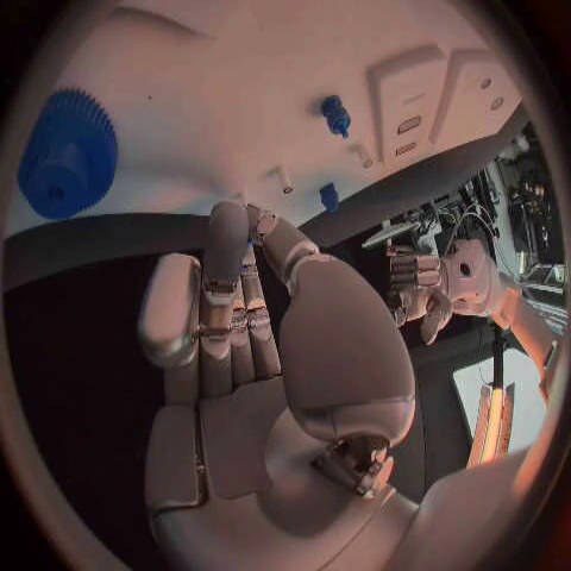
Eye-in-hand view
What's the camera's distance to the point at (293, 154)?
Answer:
Around 10.8 centimetres.
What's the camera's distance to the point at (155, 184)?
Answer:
Around 8.0 centimetres.
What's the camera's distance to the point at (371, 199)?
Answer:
Around 25.7 centimetres.
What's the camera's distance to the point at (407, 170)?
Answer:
Around 16.8 centimetres.
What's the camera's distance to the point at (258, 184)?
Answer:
Around 13.3 centimetres.
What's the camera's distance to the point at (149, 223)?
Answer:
Around 12.1 centimetres.
